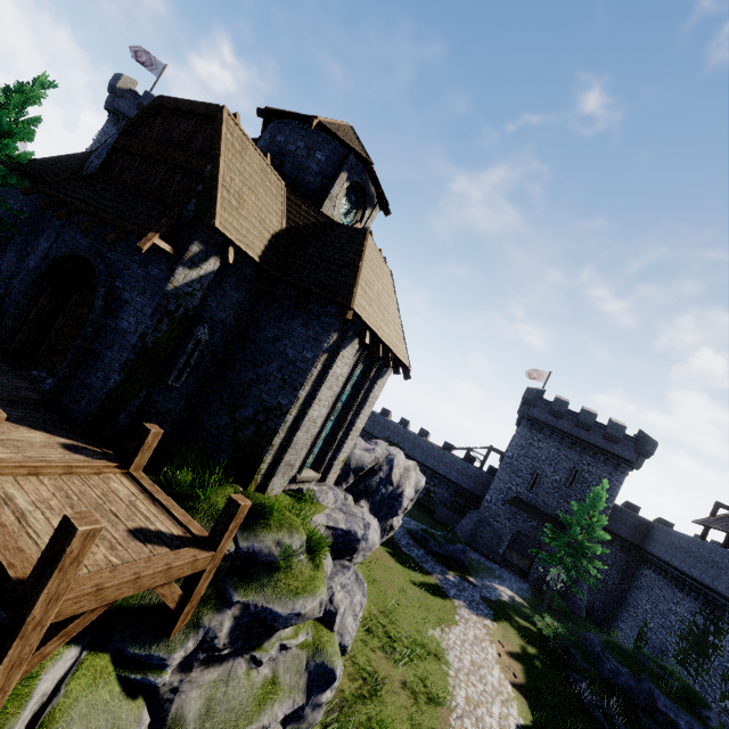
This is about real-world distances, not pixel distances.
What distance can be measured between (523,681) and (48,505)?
67.6 ft

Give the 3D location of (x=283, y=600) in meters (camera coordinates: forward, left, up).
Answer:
(8.12, 1.81, -5.26)

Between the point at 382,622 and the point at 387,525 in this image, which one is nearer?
the point at 382,622

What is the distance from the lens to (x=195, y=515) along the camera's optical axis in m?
8.23

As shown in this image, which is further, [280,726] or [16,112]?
[16,112]

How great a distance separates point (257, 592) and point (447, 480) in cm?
3678

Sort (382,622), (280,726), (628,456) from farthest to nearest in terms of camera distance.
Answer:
1. (628,456)
2. (382,622)
3. (280,726)

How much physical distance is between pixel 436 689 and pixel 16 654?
13.3 m

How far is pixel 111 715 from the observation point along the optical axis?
5973mm

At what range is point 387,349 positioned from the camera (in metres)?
13.2

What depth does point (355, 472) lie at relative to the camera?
15.8 m

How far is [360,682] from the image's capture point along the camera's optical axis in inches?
428

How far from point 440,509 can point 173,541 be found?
36767mm

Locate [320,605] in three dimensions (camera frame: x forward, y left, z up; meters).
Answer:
(8.66, 1.04, -5.72)

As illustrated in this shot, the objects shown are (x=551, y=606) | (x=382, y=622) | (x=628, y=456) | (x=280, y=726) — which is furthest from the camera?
(x=628, y=456)

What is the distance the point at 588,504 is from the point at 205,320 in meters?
30.0

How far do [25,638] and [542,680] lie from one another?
22.0 metres

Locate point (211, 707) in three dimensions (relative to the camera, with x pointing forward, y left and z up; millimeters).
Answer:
(7254, 3049, -6835)

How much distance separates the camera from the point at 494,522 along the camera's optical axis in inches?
1428

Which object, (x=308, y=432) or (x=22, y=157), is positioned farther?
(x=22, y=157)

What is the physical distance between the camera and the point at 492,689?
14.7 meters

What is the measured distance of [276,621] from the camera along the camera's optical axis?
7.95 metres

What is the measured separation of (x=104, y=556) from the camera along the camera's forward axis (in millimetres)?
5641
